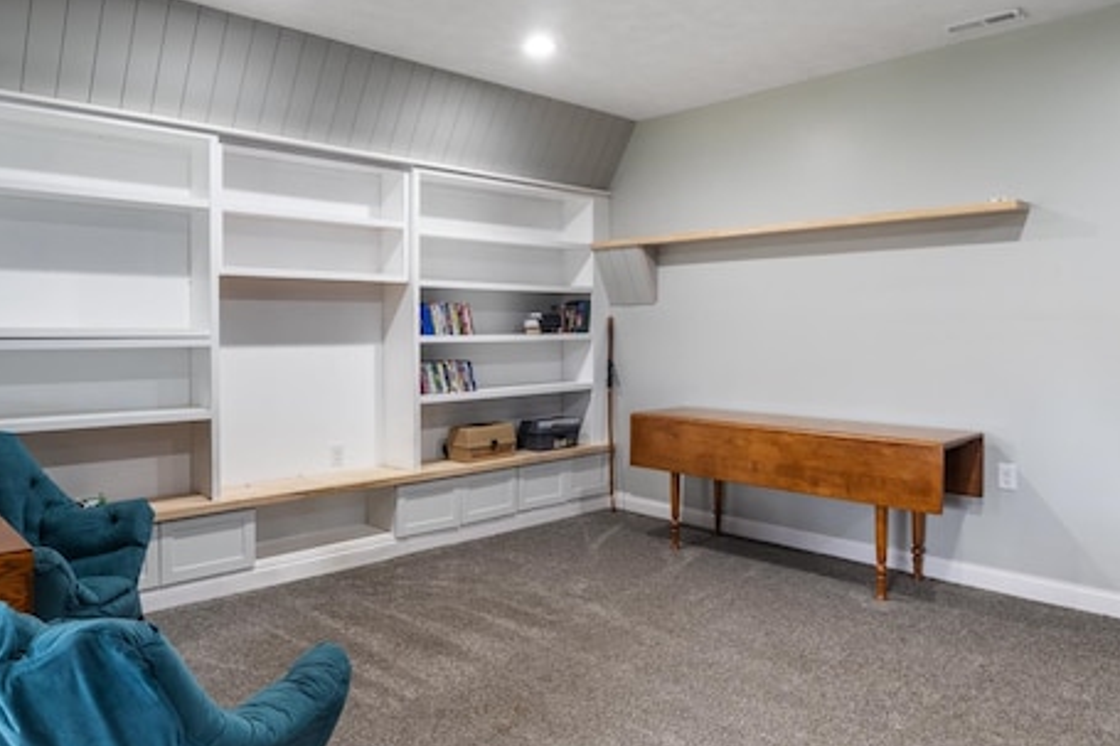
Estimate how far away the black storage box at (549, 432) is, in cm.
520.3
